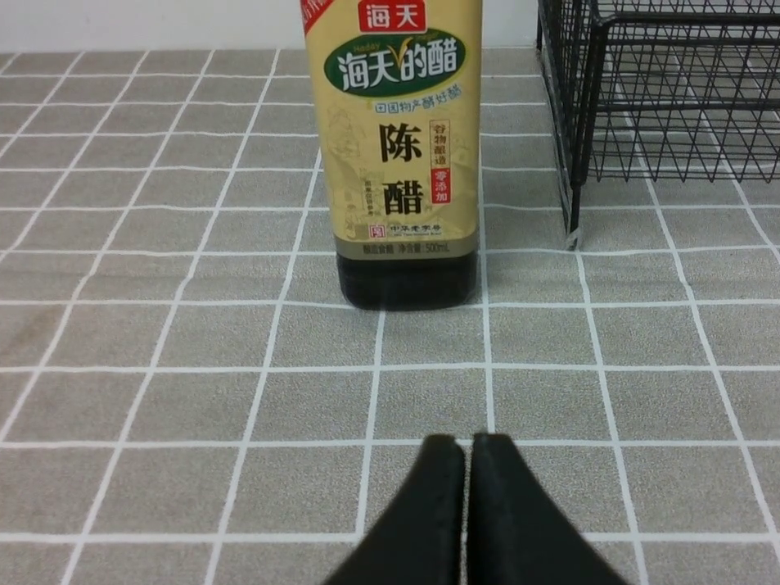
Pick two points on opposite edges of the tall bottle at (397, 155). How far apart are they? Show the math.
Actual size ≈ 6.3 cm
Opposite edges: (322, 155), (478, 155)
Size in the image = 478 - 322 = 156 px
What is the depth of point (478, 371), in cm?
31.8
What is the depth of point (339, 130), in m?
0.29
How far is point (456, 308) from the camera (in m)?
0.35
